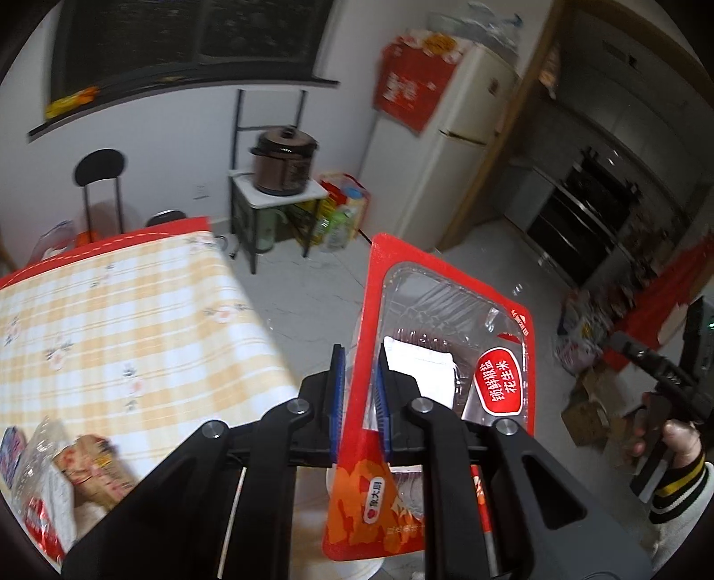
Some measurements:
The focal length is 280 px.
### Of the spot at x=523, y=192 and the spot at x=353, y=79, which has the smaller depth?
spot at x=353, y=79

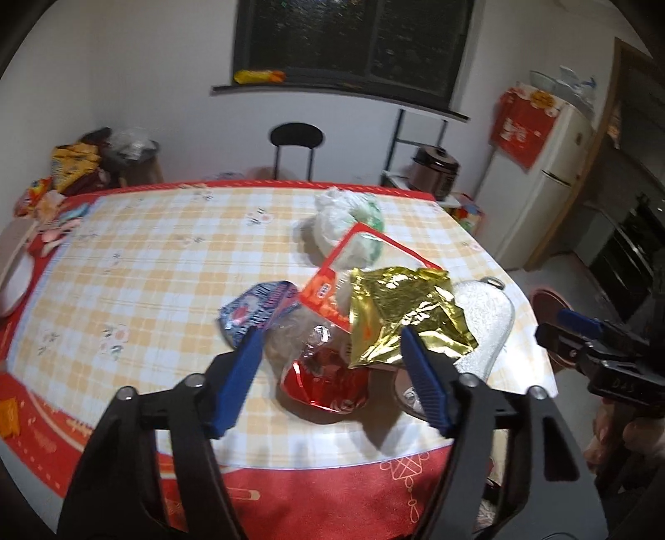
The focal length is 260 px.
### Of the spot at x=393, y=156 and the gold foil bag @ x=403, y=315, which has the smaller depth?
gold foil bag @ x=403, y=315

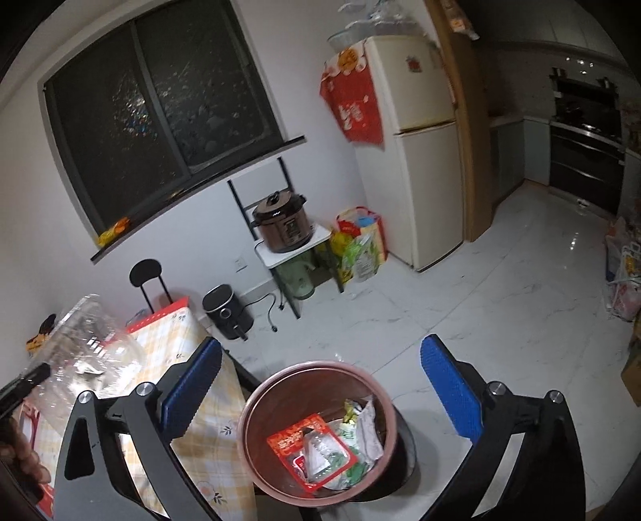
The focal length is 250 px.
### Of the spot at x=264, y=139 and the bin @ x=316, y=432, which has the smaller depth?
bin @ x=316, y=432

